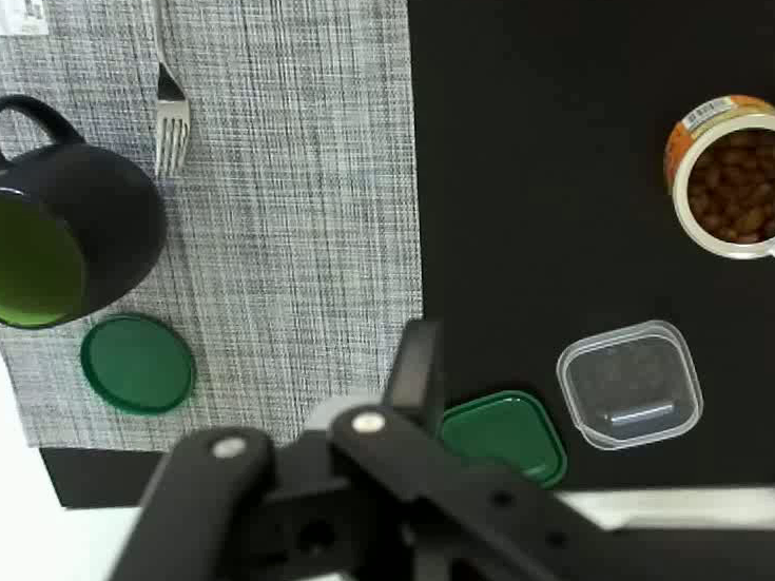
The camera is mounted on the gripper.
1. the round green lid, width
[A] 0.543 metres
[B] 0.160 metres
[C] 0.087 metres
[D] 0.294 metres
C
